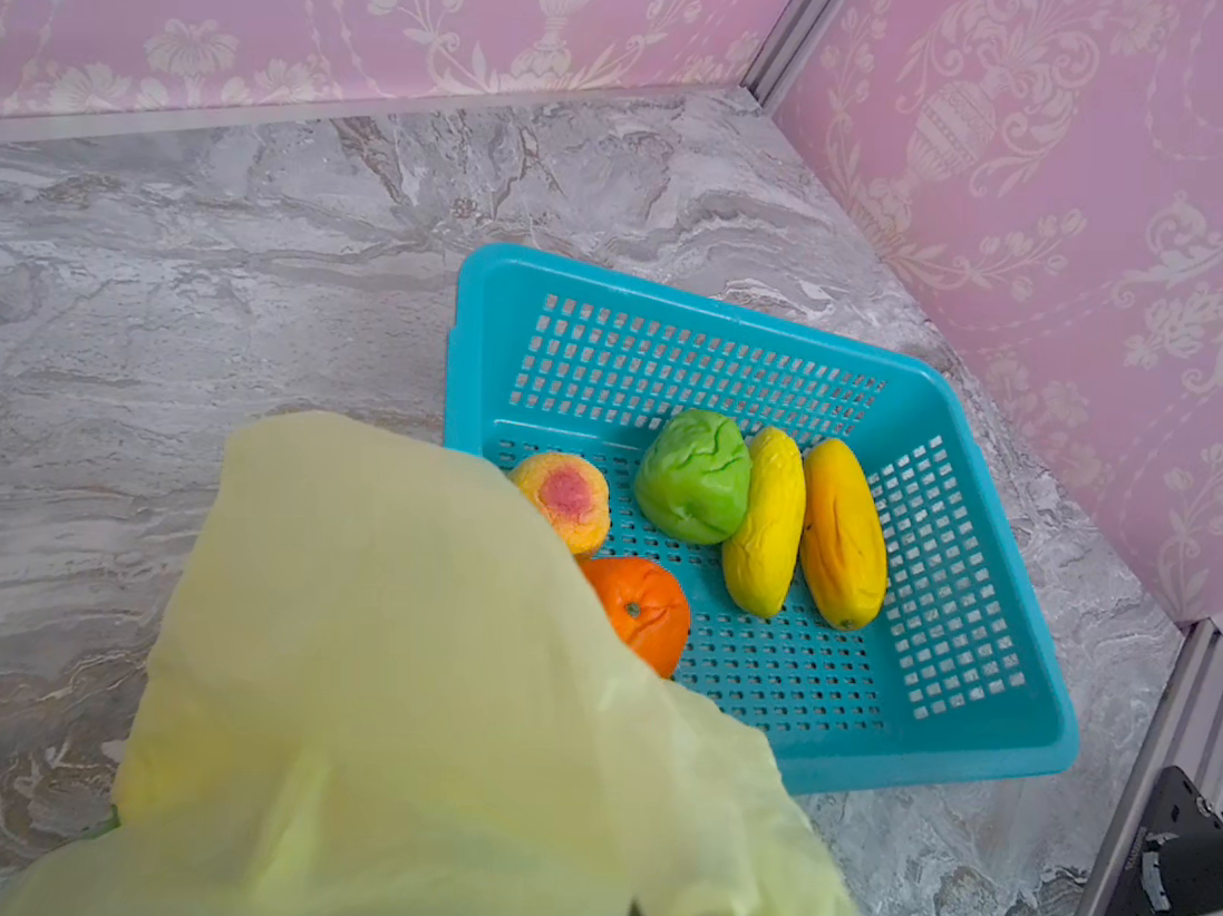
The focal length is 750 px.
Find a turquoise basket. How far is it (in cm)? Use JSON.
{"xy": [477, 351], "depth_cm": 35.5}
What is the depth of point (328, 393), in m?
0.42
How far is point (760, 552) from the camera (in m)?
0.47
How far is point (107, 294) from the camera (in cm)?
39.0
